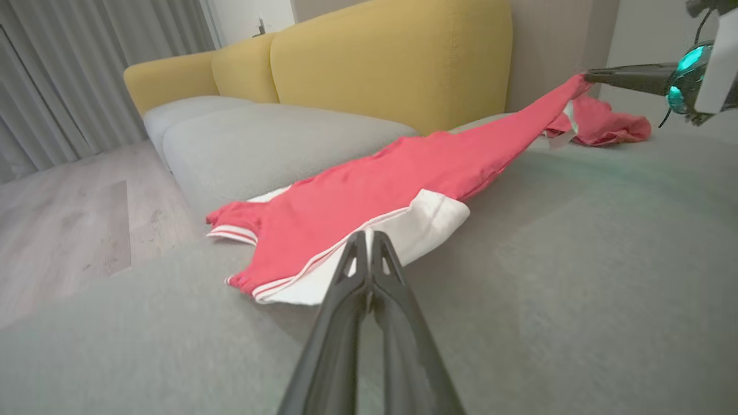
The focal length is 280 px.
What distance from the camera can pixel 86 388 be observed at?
0.185m

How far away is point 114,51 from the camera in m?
2.463

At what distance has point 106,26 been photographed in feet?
7.757

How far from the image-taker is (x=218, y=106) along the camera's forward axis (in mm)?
1482

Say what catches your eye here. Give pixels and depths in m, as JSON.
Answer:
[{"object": "yellow backrest", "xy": [392, 63], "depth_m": 0.808}]

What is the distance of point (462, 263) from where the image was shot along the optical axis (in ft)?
0.780

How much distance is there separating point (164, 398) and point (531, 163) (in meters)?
0.450

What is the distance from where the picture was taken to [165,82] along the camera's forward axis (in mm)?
2135

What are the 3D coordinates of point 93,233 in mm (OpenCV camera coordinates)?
(-1250, 62, 1224)

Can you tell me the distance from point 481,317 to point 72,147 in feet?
12.272

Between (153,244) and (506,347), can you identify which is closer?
(506,347)

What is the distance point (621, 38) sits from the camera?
2.626 feet

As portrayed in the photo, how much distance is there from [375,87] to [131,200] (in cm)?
147.8

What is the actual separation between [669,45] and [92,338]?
1.332 meters

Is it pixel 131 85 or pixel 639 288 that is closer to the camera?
pixel 639 288

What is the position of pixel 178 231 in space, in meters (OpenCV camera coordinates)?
(-0.782, 0.051, 1.140)

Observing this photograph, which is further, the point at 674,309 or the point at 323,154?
the point at 323,154

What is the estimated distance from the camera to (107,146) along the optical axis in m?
2.666
